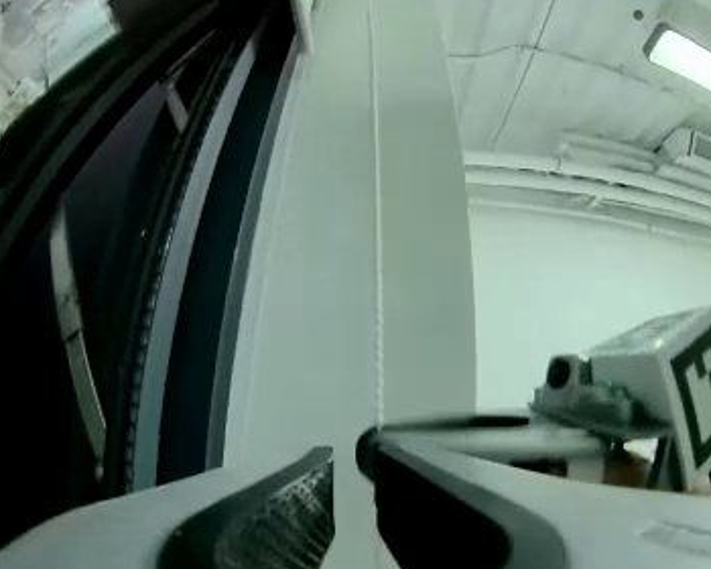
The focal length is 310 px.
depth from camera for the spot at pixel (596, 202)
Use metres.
approx. 1.819 metres
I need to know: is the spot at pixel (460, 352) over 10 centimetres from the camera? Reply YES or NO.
YES
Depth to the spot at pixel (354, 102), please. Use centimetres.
approx. 37.5 centimetres
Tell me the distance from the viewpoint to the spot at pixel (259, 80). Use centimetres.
approx. 35.0 centimetres
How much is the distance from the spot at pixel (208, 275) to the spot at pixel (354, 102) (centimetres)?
approx. 29.0 centimetres
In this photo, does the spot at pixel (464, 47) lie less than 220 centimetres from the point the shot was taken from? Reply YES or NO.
YES
